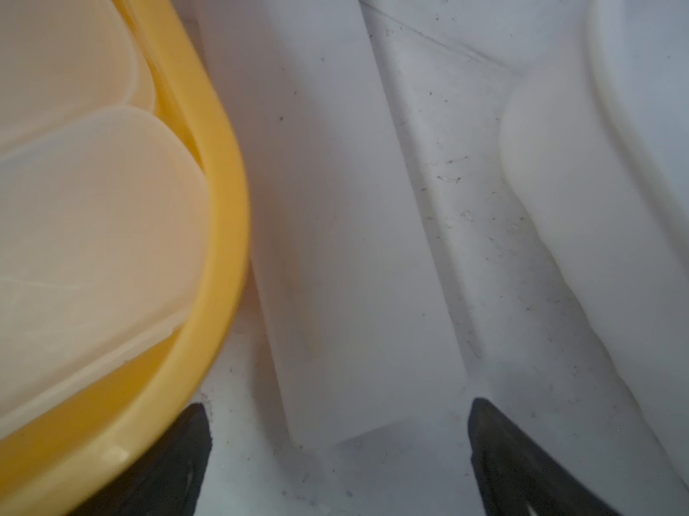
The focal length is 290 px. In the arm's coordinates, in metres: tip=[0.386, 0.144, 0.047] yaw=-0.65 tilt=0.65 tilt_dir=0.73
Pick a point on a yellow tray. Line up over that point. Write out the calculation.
Yellow tray: at (48, 484)
Spot straight below the gripper: (333, 410)
Error right in the picture ≈ -0.056 m
Error up in the picture ≈ 0.005 m, ignoring height (the point only appears below the landing spot because of the viewpoint)
Picture right, in the arm's axes = (cos(yaw), sin(yaw)) = (cos(-0.65), sin(-0.65)) = (0.796, -0.605)
Picture up, in the arm's axes = (-sin(yaw), cos(yaw)) = (0.605, 0.796)
Move = error right * picture right + error up * picture up = -0.056 * (0.796, -0.605) + 0.005 * (0.605, 0.796) = (-0.042, 0.038) m
Goal = tip + move = (0.386, 0.144) + (-0.042, 0.038) = (0.344, 0.182) m
Length of the move = sqrt((-0.042)^2 + 0.038^2) = 0.057 m
Lined up already (within 0.02 m)? 0.057 >= 0.02, so no
